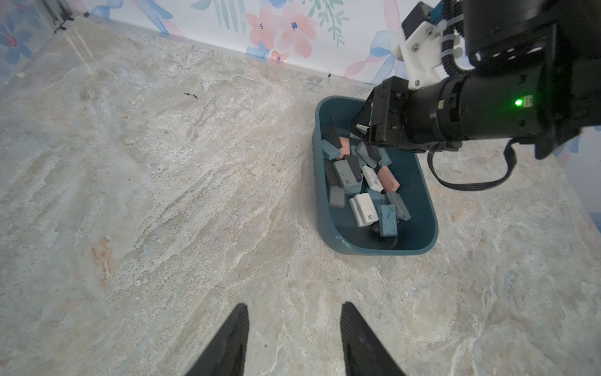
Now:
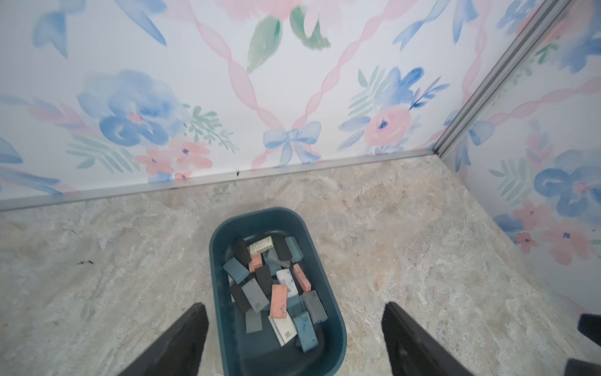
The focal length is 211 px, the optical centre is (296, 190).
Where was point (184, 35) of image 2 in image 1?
out of view
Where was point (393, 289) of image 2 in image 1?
[469, 227]
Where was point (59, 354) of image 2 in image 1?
[168, 156]
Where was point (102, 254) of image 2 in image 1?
[205, 94]
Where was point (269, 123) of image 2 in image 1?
[388, 21]
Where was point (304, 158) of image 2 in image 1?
hidden
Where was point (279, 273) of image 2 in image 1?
[365, 167]
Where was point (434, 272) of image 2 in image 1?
[513, 230]
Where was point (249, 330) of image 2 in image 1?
[332, 201]
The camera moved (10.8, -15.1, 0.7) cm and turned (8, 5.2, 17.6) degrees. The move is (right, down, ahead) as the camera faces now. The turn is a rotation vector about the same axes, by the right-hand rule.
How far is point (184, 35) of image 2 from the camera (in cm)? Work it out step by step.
Same point in image 1: out of view, so can't triangulate
Depth ≈ 31.6 cm
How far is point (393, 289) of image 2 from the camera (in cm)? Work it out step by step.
Same point in image 1: (469, 227)
Lens distortion: small, but non-square pixels can throw off triangulation
Depth ≈ 39.9 cm
